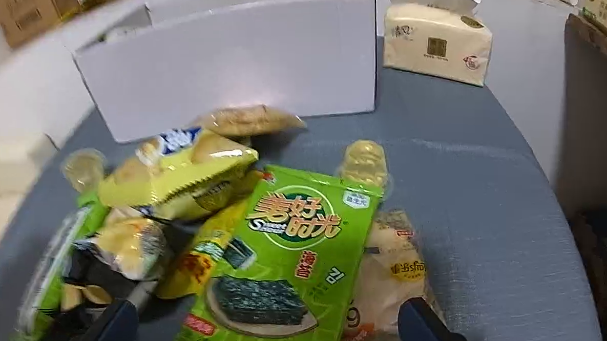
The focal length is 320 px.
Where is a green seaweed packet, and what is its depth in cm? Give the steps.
Pixel: (275, 293)
Edge pixels: (211, 277), (346, 311)
Span in the image = √((346 − 211)² + (311 − 277)²) = 139 px
Actual span ≈ 6.9 cm
Depth = focal length × actual span / span in the image = 320 × 6.9 / 139 = 15.9 cm
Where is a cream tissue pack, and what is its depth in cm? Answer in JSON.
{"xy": [437, 47], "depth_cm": 29.4}
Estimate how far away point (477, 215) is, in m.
0.198
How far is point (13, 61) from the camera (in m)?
0.528
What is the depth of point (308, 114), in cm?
29.9
